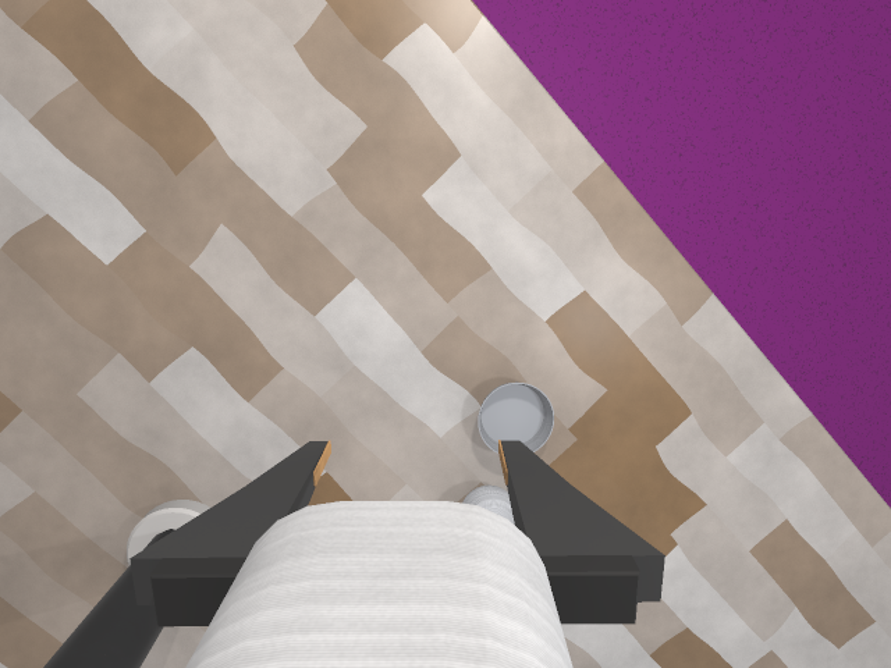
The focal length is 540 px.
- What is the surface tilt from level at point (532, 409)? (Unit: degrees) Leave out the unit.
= 0
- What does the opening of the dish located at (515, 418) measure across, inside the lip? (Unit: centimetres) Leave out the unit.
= 7.0
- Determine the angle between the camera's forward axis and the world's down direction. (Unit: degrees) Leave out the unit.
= 10
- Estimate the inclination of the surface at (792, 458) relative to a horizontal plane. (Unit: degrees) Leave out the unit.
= 0
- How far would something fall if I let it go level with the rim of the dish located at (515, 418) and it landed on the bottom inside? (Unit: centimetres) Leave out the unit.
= 1.7
